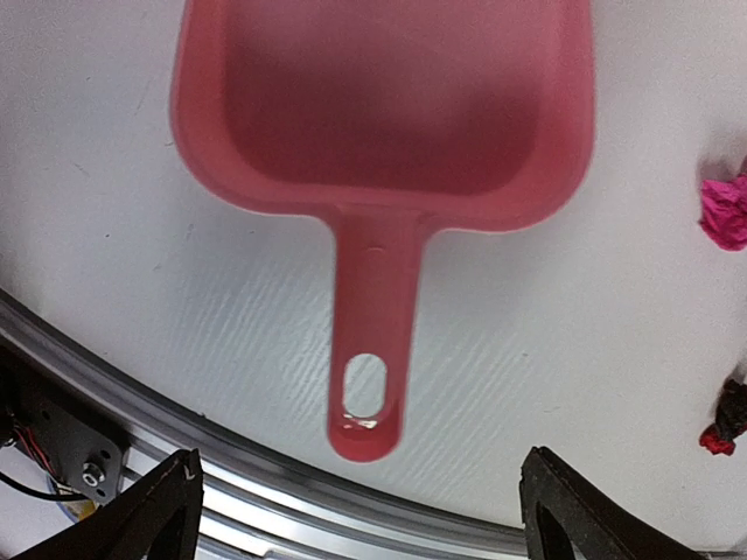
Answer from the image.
How far do I need to slide sideways to line up with the dustpan at pixel 385,104?
right 0.008 m
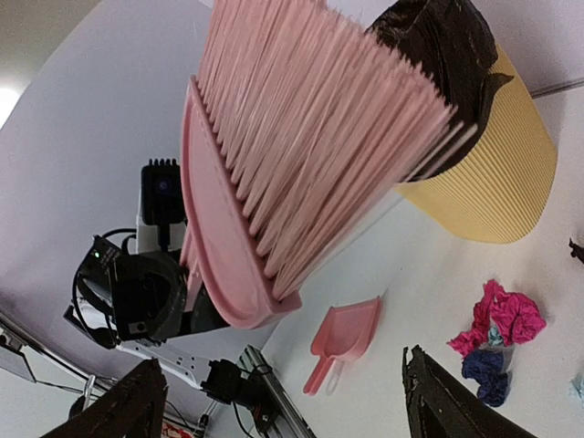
How far do I need to slide sideways to line up with the bristles at pixel 310,137?
right 0.006 m
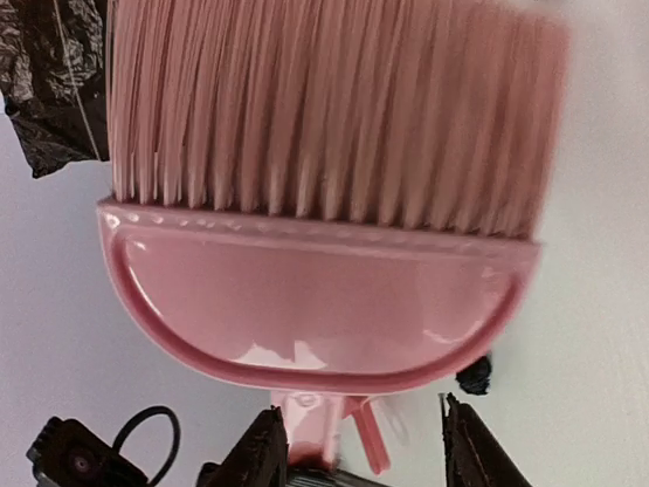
How far do I need to slide sideways to line up with the pink brush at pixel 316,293?
left 0.011 m
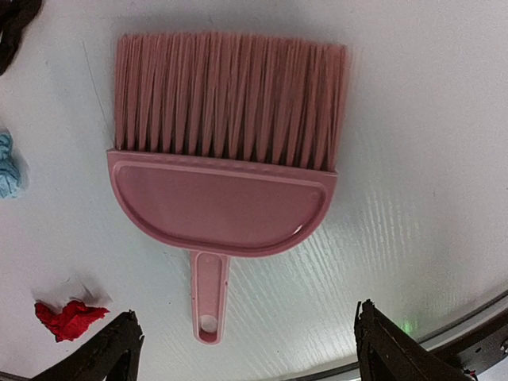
How far do I need to slide sideways to line up with the pink brush?
left 0.012 m
